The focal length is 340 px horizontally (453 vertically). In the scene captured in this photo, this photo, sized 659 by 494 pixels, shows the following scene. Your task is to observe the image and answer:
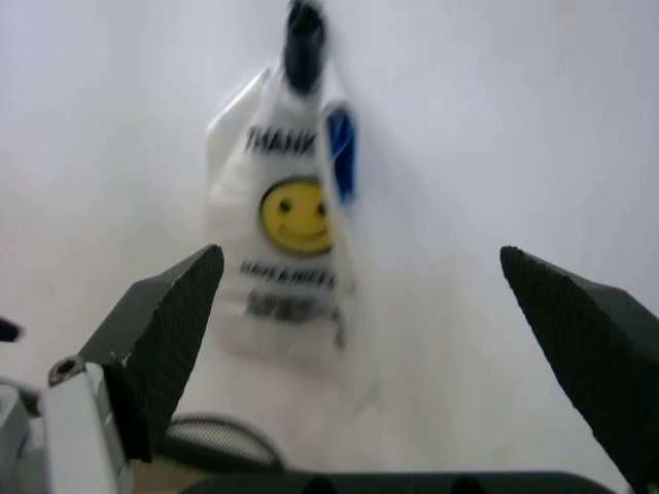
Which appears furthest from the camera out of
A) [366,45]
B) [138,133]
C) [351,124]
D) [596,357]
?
[138,133]

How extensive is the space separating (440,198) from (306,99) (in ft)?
0.70

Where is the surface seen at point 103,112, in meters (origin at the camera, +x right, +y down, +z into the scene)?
(-0.375, -0.170, 0.562)

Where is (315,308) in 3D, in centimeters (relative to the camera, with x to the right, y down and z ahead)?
(-1.5, 7.1, 52.1)

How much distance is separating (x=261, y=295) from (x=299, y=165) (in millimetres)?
168

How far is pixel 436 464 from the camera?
0.55 metres

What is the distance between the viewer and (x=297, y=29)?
1.444 ft

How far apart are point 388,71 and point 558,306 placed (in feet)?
1.34

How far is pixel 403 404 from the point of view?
0.54 meters

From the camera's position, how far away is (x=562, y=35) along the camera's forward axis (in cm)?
40.5

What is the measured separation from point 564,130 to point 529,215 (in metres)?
0.09

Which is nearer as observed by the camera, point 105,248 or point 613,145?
point 613,145

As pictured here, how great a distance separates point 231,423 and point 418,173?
472mm

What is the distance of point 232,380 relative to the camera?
60.6cm

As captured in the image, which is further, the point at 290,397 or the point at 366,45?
the point at 290,397

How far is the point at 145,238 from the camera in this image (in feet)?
1.94

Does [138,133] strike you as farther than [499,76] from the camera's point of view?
Yes

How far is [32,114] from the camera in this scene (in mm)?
597

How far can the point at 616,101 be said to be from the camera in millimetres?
406

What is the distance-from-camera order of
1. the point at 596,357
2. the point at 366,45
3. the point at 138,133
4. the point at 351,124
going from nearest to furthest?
the point at 596,357, the point at 351,124, the point at 366,45, the point at 138,133

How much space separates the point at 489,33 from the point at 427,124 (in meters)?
0.11

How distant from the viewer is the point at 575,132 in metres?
0.42

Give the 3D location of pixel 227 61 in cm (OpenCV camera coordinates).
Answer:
(-14.7, -20.8, 49.9)
